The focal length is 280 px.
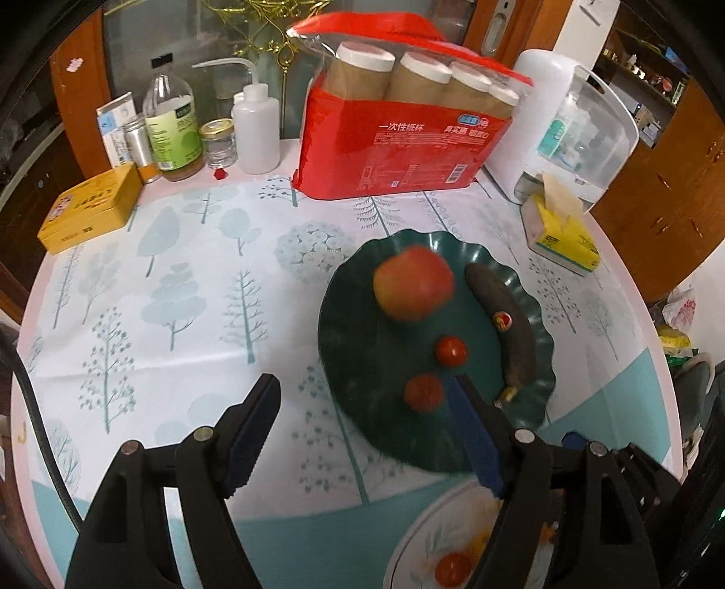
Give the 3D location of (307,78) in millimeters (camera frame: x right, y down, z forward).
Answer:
(-89, -385, 345)

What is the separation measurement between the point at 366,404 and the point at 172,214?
0.33m

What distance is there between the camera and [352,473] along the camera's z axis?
7.55 inches

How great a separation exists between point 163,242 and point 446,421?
1.173 feet

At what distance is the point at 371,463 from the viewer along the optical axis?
19.8 cm

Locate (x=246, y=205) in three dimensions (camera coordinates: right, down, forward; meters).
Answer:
(-0.142, -0.128, 0.311)

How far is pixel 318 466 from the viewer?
0.624 feet

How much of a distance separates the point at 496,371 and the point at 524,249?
0.21 metres

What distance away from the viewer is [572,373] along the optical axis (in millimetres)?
269

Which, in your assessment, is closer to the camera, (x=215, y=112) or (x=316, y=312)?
(x=316, y=312)

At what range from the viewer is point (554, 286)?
334 mm

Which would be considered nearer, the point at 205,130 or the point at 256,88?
the point at 256,88

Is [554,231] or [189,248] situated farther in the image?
[554,231]

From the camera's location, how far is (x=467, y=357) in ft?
0.75

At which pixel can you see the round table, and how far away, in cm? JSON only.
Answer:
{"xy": [136, 317], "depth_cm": 21.7}

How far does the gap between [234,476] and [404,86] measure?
1.044 ft

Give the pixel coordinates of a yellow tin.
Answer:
(89, 206)

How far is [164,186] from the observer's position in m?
0.31

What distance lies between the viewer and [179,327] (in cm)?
22.3
